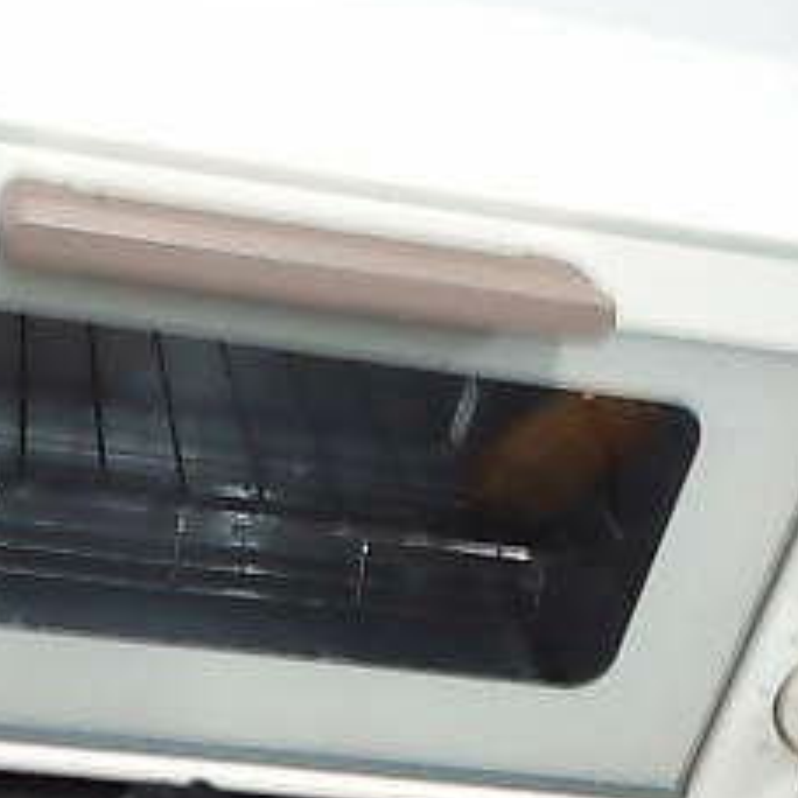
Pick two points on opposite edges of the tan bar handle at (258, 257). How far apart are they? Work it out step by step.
Physical size ≈ 13.8 cm
Endpoints: (1, 219), (614, 310)
Apparent size = √((614 − 1)² + (310 − 219)²) = 620 px
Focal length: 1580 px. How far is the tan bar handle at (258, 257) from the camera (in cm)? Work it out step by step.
Depth = focal length × physical size ÷ apparent size = 1580 × 13.8 ÷ 620 = 35.2 cm
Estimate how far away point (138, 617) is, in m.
0.425
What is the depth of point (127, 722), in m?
0.430
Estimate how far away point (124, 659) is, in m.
0.420
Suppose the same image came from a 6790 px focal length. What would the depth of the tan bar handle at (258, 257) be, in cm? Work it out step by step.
Depth = focal length × physical size ÷ apparent size = 6790 × 13.8 ÷ 620 = 151.1 cm
